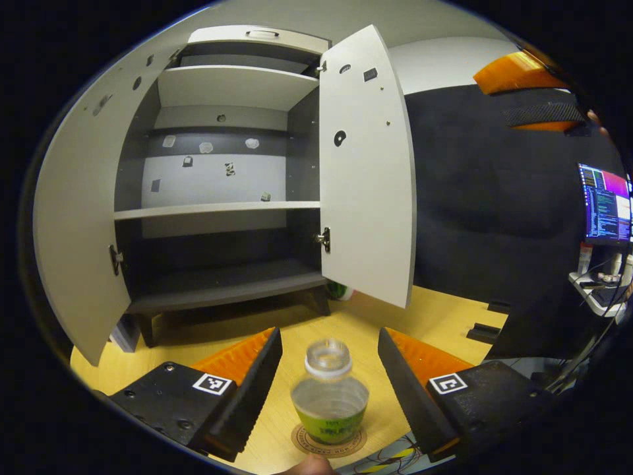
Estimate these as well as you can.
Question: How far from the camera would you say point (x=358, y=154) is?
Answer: 35.7 cm

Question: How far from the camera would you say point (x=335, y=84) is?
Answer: 38.2 cm

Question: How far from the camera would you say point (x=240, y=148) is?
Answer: 61.2 cm

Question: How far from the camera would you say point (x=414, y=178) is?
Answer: 27.7 cm

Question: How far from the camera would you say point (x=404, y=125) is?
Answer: 26.0 cm

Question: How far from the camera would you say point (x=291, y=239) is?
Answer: 69.3 cm

